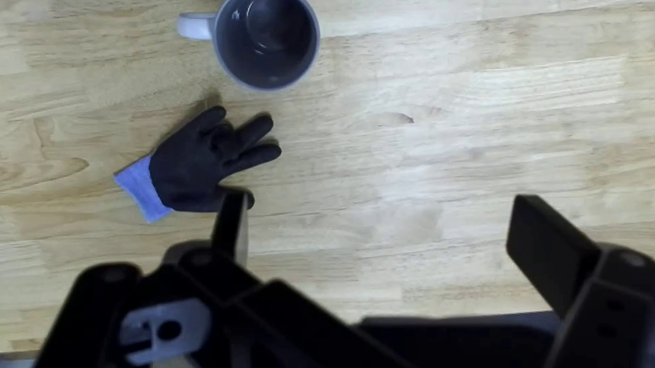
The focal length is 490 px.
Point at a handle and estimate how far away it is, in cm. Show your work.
Position in the image: (194, 26)
Edges: (176, 26), (212, 26)
Apparent size = 212 - 176 = 36 px
Actual size ≈ 3.1 cm
Distance = focal length * actual size / apparent size = 490 * 3.1 / 36 = 42.2 cm
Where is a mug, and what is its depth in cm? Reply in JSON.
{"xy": [266, 37], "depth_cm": 49.8}
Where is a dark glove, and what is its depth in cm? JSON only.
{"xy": [190, 173], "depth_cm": 54.8}
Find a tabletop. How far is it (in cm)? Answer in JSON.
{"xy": [527, 145], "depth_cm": 54.5}
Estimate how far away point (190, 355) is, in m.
0.12
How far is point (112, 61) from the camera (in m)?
0.52
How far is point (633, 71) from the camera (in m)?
0.51
